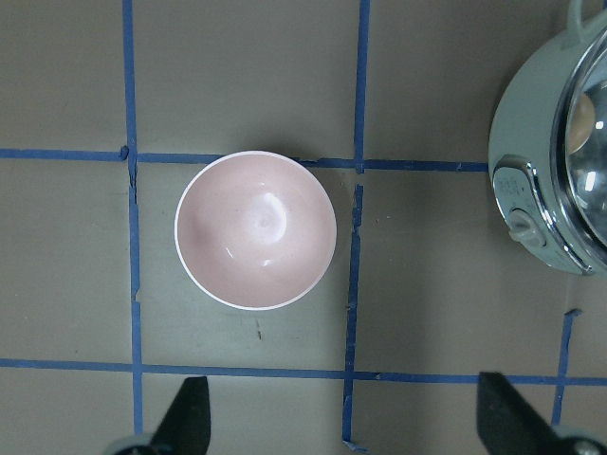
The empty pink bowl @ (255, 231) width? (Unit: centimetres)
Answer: about 15.0 cm
